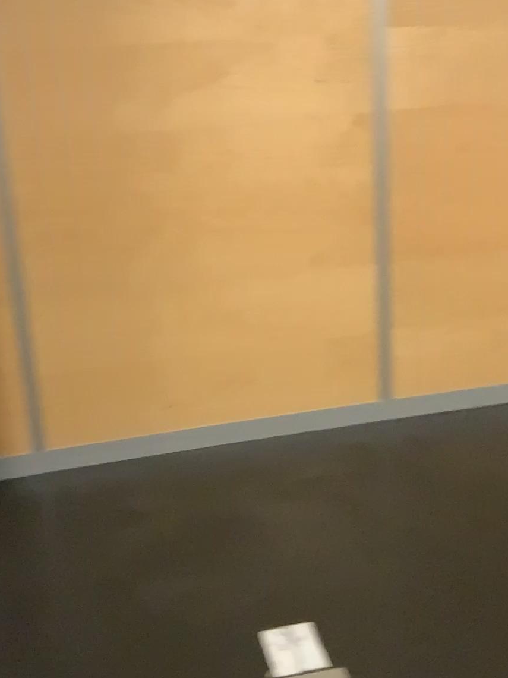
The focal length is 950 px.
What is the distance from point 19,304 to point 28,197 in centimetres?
34

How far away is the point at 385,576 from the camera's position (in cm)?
248

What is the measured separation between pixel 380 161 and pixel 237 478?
1100 millimetres

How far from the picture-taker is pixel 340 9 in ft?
9.21

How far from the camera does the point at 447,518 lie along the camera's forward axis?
2.72 m

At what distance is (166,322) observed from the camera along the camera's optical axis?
3.05 meters

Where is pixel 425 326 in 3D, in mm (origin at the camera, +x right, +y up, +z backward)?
(588, 43, -3259)

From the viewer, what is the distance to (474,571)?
247 cm

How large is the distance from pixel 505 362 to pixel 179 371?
1.15 metres

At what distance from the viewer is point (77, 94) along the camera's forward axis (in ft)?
9.04

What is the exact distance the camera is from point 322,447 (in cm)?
317

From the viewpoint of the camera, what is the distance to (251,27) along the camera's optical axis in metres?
2.78

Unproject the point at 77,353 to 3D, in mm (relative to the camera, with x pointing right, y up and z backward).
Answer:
(-558, -44, -3030)

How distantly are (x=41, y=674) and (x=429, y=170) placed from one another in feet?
6.15

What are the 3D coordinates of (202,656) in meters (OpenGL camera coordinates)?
(-0.12, -0.72, -2.23)

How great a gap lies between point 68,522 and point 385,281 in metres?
1.26

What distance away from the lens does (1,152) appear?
2771mm
